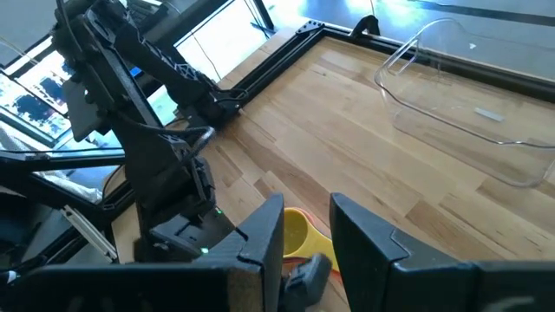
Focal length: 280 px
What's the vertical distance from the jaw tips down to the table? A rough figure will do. The tool tip's height over the table is 324 mm.
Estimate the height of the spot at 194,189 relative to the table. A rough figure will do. Relative to the table, the height of the spot at 194,189 is 217 mm.
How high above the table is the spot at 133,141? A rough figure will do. The spot at 133,141 is 268 mm above the table.
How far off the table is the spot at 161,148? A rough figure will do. Measured up from the table, the spot at 161,148 is at 254 mm.
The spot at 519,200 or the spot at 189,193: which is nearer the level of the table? Of the spot at 519,200 and the spot at 189,193, the spot at 519,200 is lower.
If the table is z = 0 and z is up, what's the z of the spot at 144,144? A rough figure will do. Relative to the table, the height of the spot at 144,144 is 263 mm.
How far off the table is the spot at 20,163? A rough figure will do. The spot at 20,163 is 230 mm above the table.
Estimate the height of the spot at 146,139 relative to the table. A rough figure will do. The spot at 146,139 is 264 mm above the table.
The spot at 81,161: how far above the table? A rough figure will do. Measured up from the table, the spot at 81,161 is at 157 mm.
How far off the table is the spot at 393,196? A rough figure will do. Measured up from the table, the spot at 393,196 is at 0 mm.
